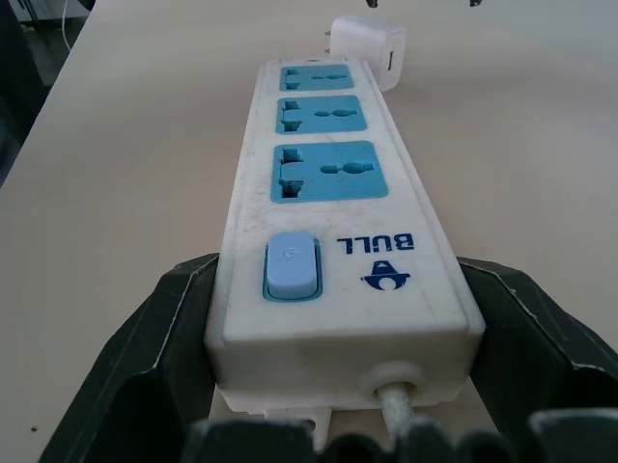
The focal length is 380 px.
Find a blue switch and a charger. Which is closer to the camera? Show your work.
Blue switch: at (291, 266), depth ≈ 7.8 cm
Charger: at (367, 42), depth ≈ 21.7 cm
Compare the depths: 7.8 < 21.7
Closer to the camera: blue switch
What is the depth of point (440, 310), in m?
0.07
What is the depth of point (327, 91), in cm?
15.8
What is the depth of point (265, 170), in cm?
11.5
